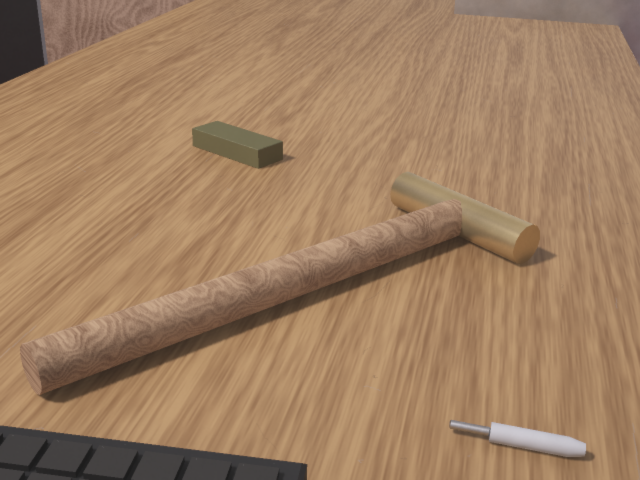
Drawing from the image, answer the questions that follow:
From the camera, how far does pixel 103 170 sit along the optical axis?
626 millimetres

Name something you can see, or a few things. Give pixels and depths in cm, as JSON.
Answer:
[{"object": "plug", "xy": [525, 438], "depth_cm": 34.2}]

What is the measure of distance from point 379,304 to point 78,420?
0.178m

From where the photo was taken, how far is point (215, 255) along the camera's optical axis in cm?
50.1

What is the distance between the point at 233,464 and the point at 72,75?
67.0 cm

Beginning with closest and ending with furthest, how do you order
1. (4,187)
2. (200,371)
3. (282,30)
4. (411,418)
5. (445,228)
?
1. (411,418)
2. (200,371)
3. (445,228)
4. (4,187)
5. (282,30)

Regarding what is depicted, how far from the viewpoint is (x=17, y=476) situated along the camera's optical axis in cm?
29.9

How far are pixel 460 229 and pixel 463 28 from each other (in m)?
0.732

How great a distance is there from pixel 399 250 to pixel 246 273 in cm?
10.7

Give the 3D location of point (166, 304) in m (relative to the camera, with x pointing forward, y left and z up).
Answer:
(0.398, 0.077, -0.032)

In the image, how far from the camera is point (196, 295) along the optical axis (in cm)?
40.8

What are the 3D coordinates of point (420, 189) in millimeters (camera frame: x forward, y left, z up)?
(547, -69, 35)

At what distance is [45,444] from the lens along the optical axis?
0.317 metres

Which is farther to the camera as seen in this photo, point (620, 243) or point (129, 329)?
point (620, 243)

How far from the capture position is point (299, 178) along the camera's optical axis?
62.2cm

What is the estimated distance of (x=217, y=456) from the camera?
12.45 inches

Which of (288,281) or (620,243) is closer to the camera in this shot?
(288,281)

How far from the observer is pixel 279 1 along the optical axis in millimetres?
1336
